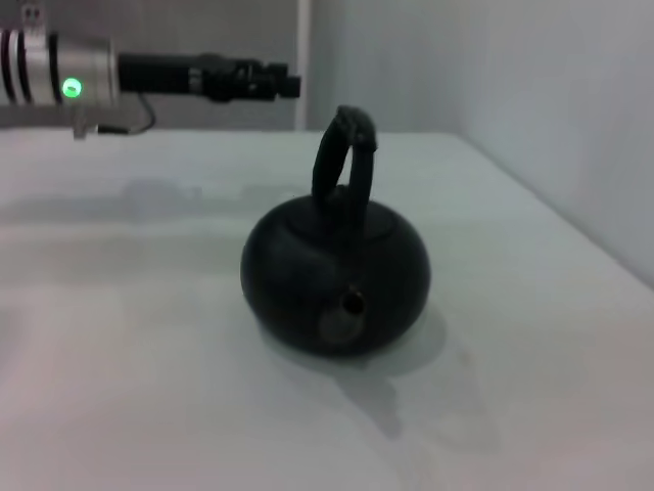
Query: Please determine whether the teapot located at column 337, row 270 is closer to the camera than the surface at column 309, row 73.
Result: Yes.
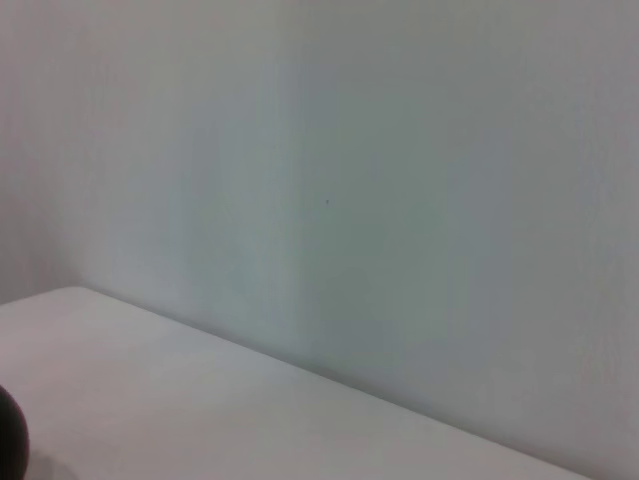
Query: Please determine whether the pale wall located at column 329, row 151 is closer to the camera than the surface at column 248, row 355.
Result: Yes.
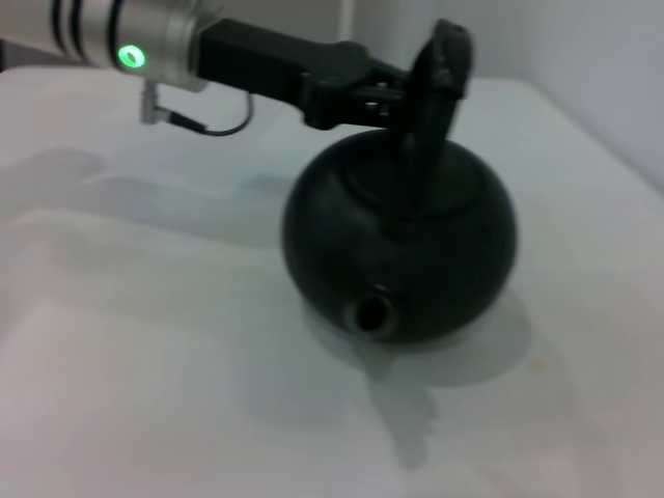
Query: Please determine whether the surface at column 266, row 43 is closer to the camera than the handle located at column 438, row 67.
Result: No.
